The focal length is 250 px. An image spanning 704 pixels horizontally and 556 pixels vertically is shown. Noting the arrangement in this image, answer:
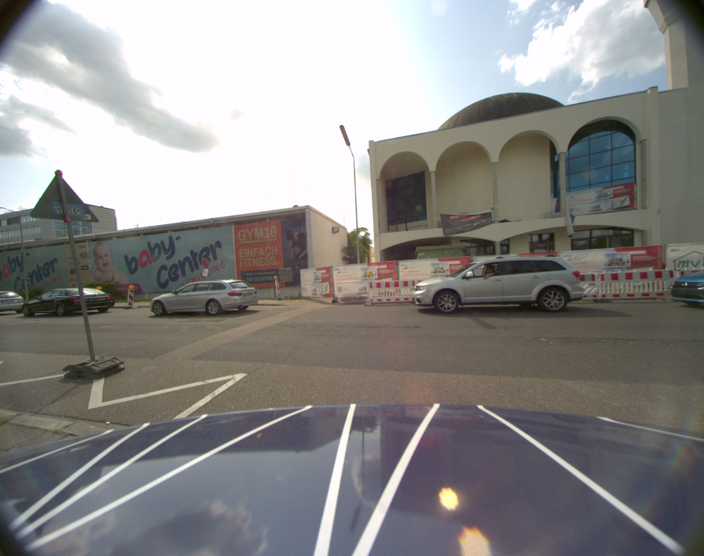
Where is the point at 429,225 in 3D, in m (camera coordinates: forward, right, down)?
(23.59, 7.29, -5.26)

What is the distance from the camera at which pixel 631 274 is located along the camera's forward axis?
10.2 metres

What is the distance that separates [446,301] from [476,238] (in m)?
12.5

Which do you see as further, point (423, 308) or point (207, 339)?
point (423, 308)

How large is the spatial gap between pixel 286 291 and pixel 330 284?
1015 cm

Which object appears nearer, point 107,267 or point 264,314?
point 264,314

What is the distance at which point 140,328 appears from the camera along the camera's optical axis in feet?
29.1

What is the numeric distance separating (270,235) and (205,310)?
508 inches

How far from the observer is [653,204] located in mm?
15295

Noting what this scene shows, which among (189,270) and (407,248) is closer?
(189,270)

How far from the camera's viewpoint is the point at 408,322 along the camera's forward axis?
24.3 feet

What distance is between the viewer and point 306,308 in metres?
12.4

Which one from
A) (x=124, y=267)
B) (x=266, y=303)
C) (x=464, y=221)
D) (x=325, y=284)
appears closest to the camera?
(x=325, y=284)

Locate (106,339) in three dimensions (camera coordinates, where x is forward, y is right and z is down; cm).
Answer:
(728, -726, 173)

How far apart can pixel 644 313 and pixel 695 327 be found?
201 cm

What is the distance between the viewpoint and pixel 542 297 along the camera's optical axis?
7.11 m

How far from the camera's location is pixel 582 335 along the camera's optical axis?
5349 millimetres

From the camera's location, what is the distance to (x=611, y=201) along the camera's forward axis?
661 inches

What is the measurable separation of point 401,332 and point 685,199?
22.3m

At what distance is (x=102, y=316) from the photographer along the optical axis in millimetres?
12731

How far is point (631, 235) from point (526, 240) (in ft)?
19.2

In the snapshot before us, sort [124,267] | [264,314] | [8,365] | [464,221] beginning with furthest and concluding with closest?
[124,267], [464,221], [264,314], [8,365]

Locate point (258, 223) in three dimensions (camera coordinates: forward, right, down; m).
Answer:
(22.90, -8.79, -5.32)
